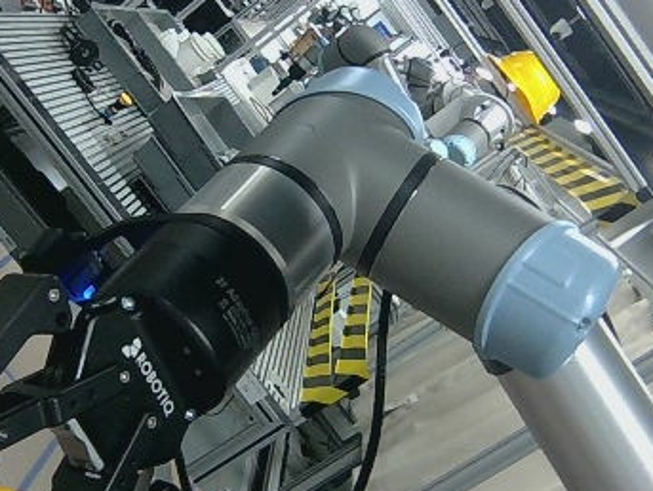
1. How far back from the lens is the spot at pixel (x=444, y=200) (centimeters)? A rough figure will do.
45 centimeters
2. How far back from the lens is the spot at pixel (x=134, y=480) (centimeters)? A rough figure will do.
39 centimeters
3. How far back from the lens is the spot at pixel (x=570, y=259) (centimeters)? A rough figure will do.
44 centimeters
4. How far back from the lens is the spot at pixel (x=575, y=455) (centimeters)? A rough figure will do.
54 centimeters
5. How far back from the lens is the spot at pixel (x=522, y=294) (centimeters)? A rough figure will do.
44 centimeters
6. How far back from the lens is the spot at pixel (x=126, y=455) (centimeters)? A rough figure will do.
38 centimeters
